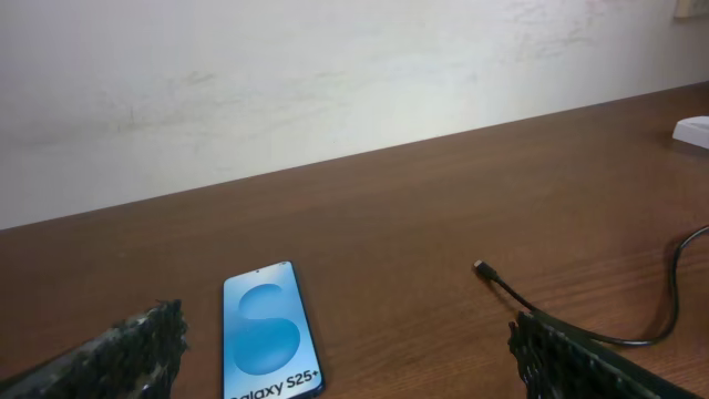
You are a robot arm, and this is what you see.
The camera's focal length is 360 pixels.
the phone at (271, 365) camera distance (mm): 284
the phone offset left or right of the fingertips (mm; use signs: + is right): -65
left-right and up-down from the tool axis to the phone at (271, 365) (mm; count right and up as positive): (-65, -170)
